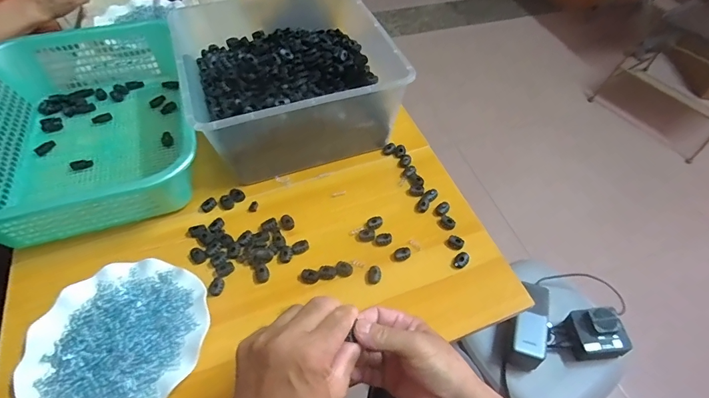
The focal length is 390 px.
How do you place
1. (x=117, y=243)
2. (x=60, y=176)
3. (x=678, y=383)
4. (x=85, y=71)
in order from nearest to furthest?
(x=117, y=243) < (x=60, y=176) < (x=85, y=71) < (x=678, y=383)

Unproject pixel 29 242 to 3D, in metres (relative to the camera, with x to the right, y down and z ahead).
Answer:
(-0.410, 0.056, 0.536)

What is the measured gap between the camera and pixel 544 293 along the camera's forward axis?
0.65 metres

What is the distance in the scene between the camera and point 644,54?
1563mm

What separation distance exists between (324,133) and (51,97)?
1.586ft

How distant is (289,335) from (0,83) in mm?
662

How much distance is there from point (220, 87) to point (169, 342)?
0.36 metres

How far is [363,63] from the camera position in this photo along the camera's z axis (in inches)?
25.82

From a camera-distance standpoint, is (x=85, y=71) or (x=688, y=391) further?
(x=688, y=391)

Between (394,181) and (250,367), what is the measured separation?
14.14 inches

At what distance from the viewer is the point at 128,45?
81.9 cm

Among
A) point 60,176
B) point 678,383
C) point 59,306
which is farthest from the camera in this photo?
point 678,383

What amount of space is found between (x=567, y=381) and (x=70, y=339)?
2.254 feet

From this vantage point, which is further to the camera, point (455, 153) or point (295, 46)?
point (455, 153)

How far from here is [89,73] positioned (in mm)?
794

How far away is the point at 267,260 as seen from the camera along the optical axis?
520mm

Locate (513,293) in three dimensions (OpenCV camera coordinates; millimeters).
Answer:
(211, 125, 500)

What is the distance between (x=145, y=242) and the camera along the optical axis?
1.813 feet

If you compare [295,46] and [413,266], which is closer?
[413,266]

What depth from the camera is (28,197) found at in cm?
58.0

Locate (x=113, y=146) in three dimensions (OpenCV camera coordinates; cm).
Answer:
(-37.6, -8.2, 65.6)

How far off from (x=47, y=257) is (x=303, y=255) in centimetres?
32.5

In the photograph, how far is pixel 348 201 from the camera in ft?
1.90
